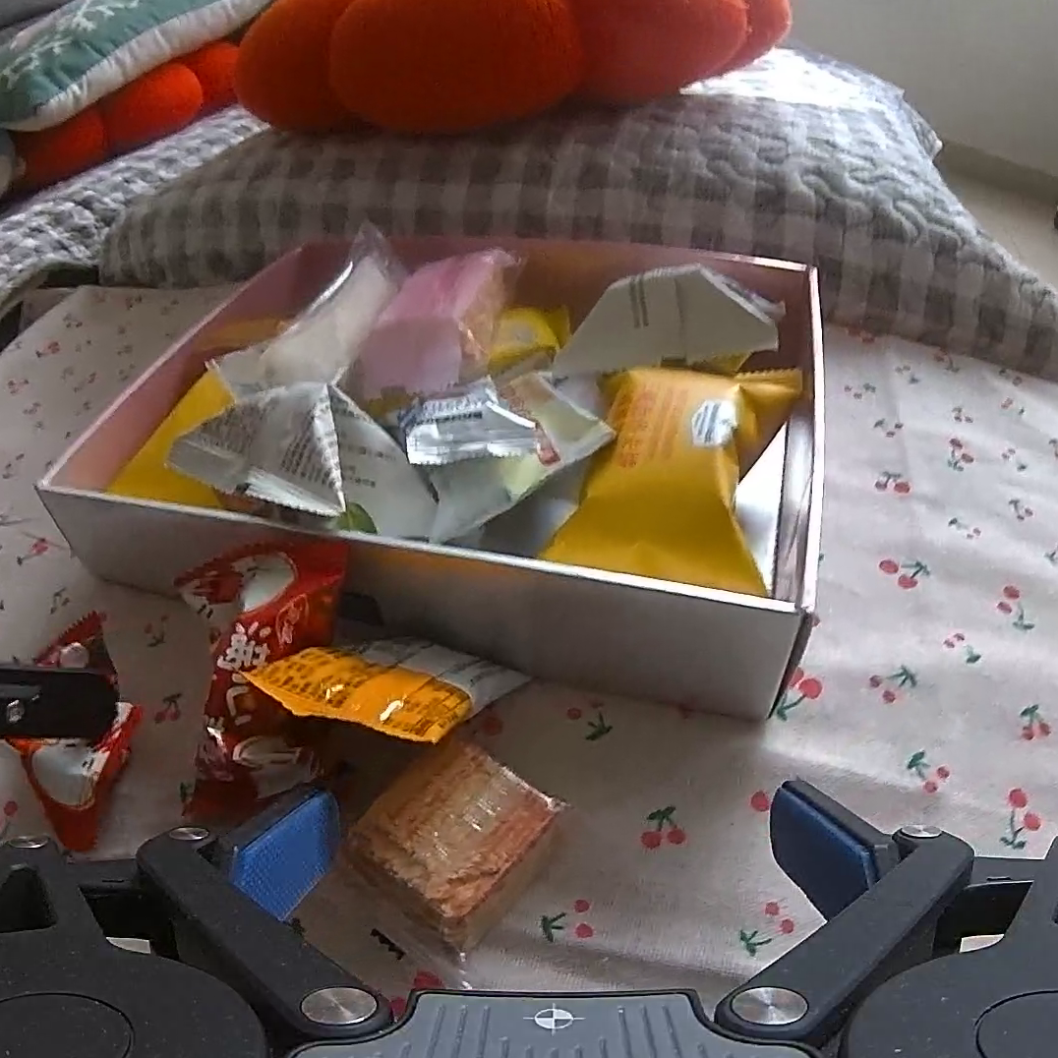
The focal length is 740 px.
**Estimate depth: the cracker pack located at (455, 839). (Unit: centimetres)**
It's about 15.4 cm away.

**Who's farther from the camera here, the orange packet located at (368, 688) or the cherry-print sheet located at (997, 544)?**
That's the cherry-print sheet.

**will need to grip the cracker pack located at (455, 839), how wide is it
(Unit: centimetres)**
Best guess: 3.7 cm.

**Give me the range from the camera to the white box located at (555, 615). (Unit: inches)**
The depth is 7.0 in.

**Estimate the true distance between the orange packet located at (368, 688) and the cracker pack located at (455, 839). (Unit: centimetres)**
About 3.9 cm, straight-line.

